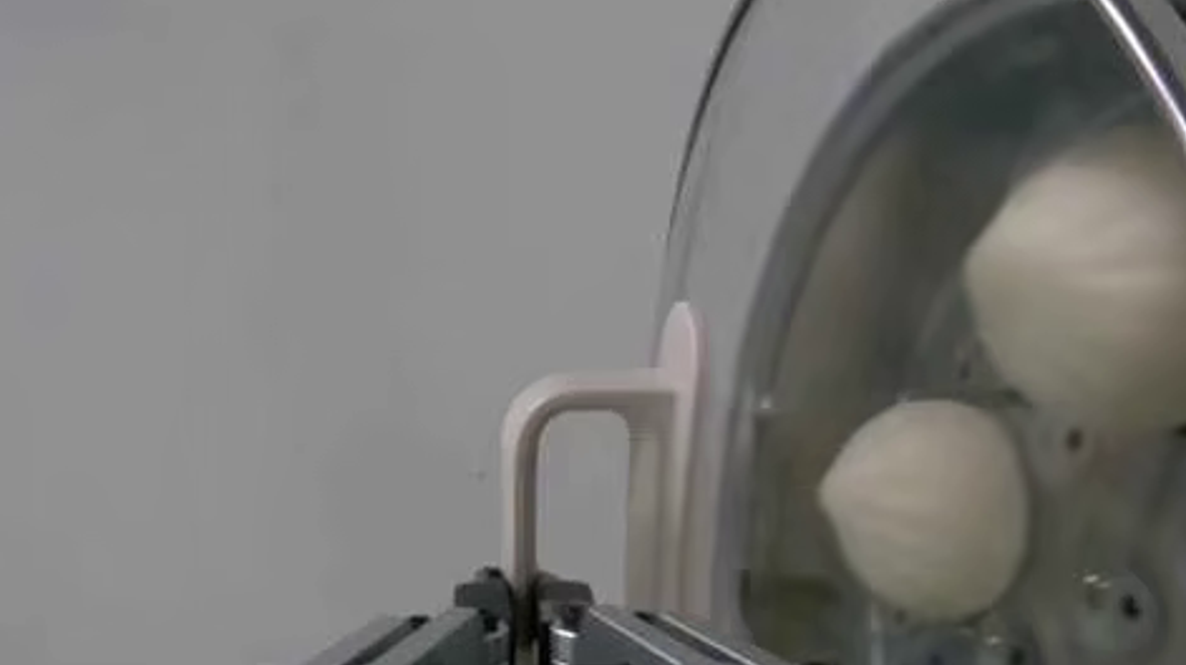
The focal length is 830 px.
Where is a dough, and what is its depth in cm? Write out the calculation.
Position in the image: (925, 492)
Endpoints: (888, 411), (978, 610)
Size in pixels = √((978 − 888)² + (610 − 411)²) = 218 px
Real size ≈ 7.1 cm
Depth = focal length × real size ÷ size in pixels = 830 × 7.1 ÷ 218 = 27.0 cm
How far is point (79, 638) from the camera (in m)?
0.57
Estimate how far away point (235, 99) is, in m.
0.52
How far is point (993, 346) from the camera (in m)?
0.24
